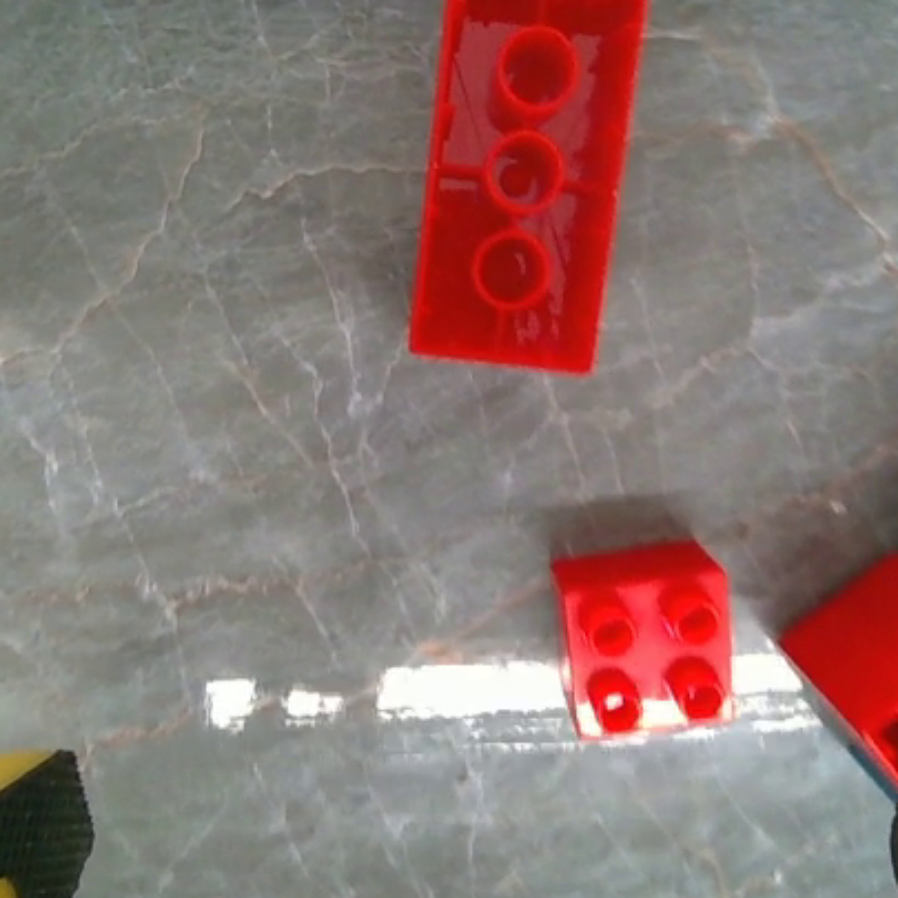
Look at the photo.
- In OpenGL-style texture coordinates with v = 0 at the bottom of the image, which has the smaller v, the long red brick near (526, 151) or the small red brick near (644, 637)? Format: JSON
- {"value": "the small red brick"}
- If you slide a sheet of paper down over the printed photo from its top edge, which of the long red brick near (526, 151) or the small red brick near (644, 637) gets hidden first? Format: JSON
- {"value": "the long red brick"}
